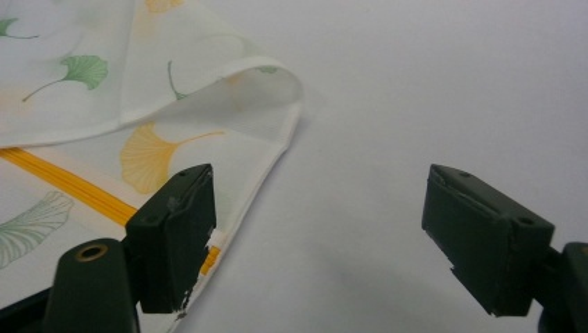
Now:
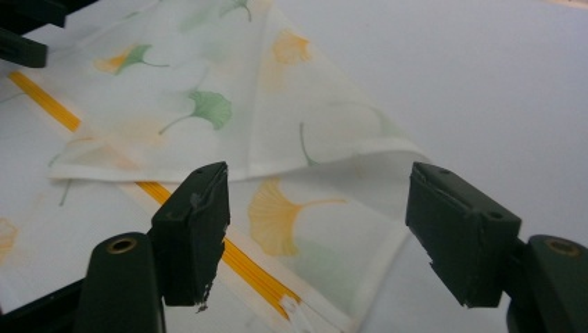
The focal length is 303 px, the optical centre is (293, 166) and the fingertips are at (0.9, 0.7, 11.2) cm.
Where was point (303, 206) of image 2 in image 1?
[179, 143]
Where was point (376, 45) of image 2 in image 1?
out of view
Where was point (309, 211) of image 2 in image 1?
[187, 147]
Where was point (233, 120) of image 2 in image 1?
[108, 77]
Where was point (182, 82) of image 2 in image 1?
[53, 50]
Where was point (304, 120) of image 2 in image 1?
[172, 58]
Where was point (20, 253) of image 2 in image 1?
out of view
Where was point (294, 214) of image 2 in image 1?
[171, 152]
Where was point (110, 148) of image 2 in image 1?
out of view
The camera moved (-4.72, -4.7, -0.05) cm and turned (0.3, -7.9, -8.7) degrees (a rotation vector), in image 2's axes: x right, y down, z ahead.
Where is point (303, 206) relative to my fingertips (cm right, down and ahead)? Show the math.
In image 1: (179, 143)
Lens distortion: small
Without the rotation = (179, 143) rotated by (-0.3, 7.9, 8.7) degrees = (229, 132)
Shift in x = 229 − 303 = -74 px
Pixels from centre = 229 − 293 = -64 px
Depth = (focal length × move right − pixels from centre × move ahead) ÷ shift = (303 × (-4.72) − (-64) × (-0.05)) ÷ (-74) = (-1430.16 − 3.2) ÷ (-74) = -1433.36 ÷ (-74) = 19.4 cm
Right of the camera = (x − centre x) × depth ÷ focal length = (303 − 293) × 19.4 ÷ 303 = 0.6 cm
Down from the camera = (y − centre y) × depth ÷ focal length = (206 − 166) × 19.4 ÷ 303 = 2.6 cm
Offset = (right, down, depth) − fingertips = (0.6, 2.6, 19.4) − (0.9, 0.7, 11.2) = (-0.3, 1.9, 8.2) cm
Between the fingers? no
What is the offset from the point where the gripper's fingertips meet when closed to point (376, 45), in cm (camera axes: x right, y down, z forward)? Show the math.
In image 1: out of view, so can't triangulate
Estimated depth ≈ 29.7 cm
Right of the camera ≈ 8.2 cm
Down from the camera ≈ -12.0 cm
Offset = (right, down, depth) − fingertips = (8.2, -12.0, 29.7) − (0.9, 0.7, 11.2) = (7.3, -12.7, 18.5) cm
Between the fingers? no
